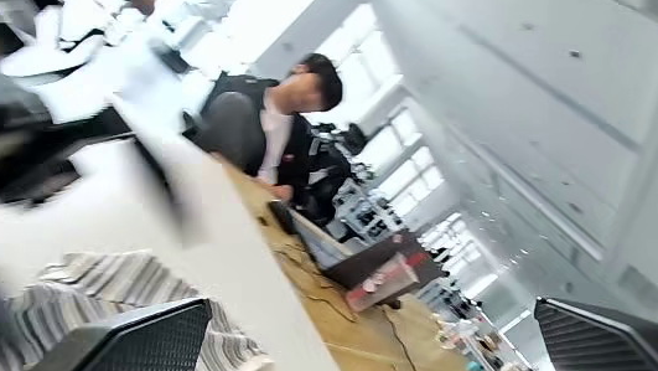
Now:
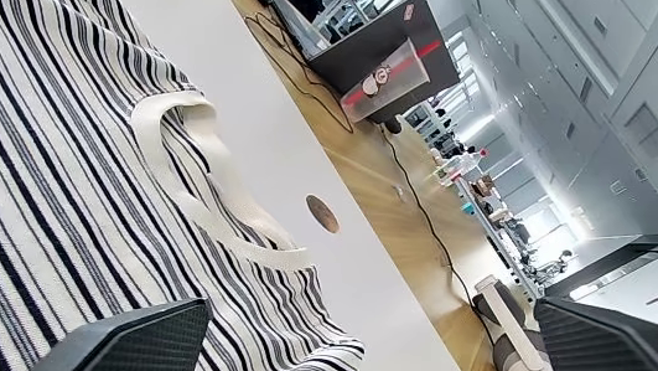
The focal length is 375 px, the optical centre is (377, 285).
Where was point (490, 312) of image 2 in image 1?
out of view
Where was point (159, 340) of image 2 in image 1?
on the gripper
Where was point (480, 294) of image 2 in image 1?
out of view
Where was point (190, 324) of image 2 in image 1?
on the gripper
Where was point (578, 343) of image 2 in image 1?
on the gripper
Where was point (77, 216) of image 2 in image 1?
out of view
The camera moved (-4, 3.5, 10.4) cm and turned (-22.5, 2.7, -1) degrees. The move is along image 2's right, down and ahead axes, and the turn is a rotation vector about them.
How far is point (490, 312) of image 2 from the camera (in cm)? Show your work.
Match in image 1: out of view, so can't triangulate
Depth by eye ≈ 69.6 cm
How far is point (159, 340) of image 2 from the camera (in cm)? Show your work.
Match in image 1: it moves with the camera, so can't triangulate
Depth by eye ≈ 7.7 cm
